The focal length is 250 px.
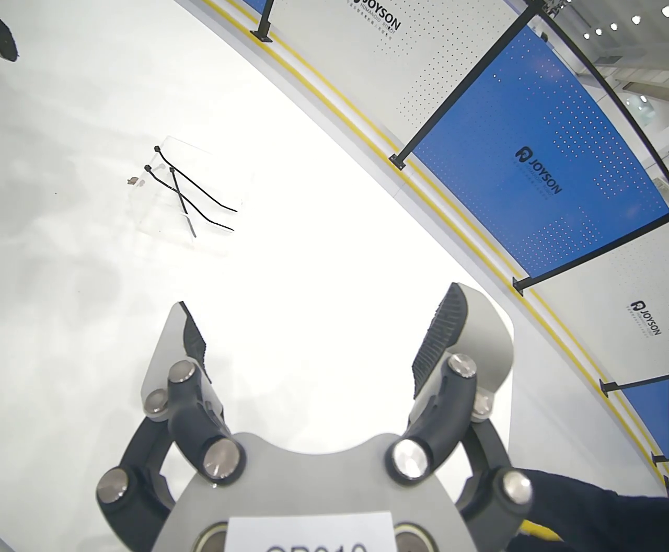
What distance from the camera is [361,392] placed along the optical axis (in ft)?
0.891

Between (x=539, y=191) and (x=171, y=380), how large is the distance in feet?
6.997

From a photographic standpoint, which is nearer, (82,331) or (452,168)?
(82,331)

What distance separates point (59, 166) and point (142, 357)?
200mm

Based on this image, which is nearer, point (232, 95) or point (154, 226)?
point (154, 226)

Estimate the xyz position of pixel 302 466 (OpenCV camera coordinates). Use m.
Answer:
(-0.005, 0.043, 0.055)

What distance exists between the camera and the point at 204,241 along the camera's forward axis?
26.1cm

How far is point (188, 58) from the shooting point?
0.373 metres

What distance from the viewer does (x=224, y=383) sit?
0.214 metres

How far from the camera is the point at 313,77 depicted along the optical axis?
1478 mm

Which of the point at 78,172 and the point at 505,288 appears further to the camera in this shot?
the point at 505,288

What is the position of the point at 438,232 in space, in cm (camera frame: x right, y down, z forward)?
(82.1, -27.9, 181.2)

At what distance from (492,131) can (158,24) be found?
1703 millimetres

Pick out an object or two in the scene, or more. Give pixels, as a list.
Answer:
- zip ties (181,196)

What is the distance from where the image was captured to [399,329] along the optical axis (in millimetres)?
340

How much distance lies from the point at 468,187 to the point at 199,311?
1.929 metres

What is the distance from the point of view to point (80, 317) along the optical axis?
0.613 feet

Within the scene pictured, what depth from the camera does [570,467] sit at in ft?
4.644
